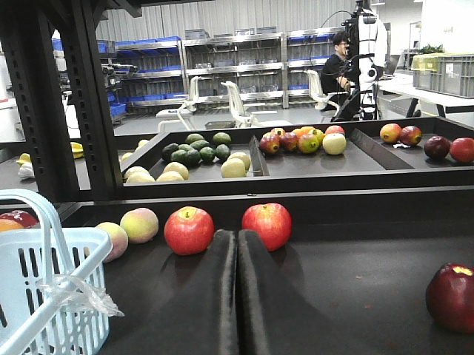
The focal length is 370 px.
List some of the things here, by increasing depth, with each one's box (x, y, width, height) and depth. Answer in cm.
light blue plastic basket: [0, 189, 112, 166]; 33.4 cm
red apple: [426, 263, 48, 70]; 46.3 cm
red apple: [242, 203, 50, 48]; 69.2 cm
red apple: [164, 206, 51, 49]; 69.5 cm
peach: [96, 222, 32, 41]; 71.7 cm
peach: [120, 208, 38, 35]; 77.2 cm
red apple: [0, 210, 38, 18]; 83.2 cm
red apple: [450, 138, 24, 25]; 110.1 cm
dark red apple: [424, 135, 26, 25]; 116.2 cm
red apple: [399, 126, 23, 20]; 134.7 cm
red apple: [259, 133, 21, 22]; 136.8 cm
red apple: [279, 132, 19, 20]; 140.0 cm
red apple: [379, 123, 22, 20]; 140.8 cm
red apple: [324, 125, 21, 10]; 146.9 cm
red apple: [270, 127, 15, 10]; 149.7 cm
gray plastic crate: [439, 55, 35, 43]; 207.4 cm

